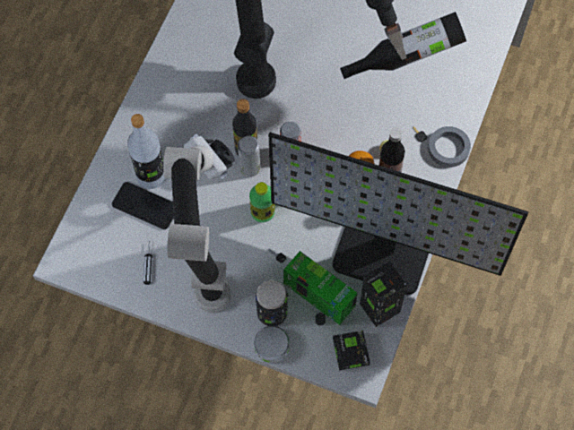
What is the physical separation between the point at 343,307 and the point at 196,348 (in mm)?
935

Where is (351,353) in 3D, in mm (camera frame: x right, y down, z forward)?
(153, 330, 2836)

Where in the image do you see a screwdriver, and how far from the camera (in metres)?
(147, 268), 2.935 metres

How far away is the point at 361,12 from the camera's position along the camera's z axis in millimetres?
3262

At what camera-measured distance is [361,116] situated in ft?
10.263

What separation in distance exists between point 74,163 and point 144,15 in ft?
1.986

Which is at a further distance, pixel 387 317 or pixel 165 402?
pixel 165 402

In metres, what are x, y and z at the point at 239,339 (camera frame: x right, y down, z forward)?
(-0.116, 0.302, 2.879)

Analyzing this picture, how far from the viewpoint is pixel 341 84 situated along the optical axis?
316.8cm

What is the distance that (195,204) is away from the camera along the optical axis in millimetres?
2435

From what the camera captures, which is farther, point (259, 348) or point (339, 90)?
point (339, 90)

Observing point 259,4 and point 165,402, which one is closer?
point 259,4

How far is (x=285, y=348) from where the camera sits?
2.833 metres

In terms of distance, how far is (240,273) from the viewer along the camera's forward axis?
2.949m

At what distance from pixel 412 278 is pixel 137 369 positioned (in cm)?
106.1

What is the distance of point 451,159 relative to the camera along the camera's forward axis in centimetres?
304.8

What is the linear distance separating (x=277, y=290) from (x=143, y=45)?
1.565 m

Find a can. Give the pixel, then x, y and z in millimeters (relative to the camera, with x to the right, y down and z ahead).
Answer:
(248, 156), at (-94, -145, 2946)

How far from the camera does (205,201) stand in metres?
3.031
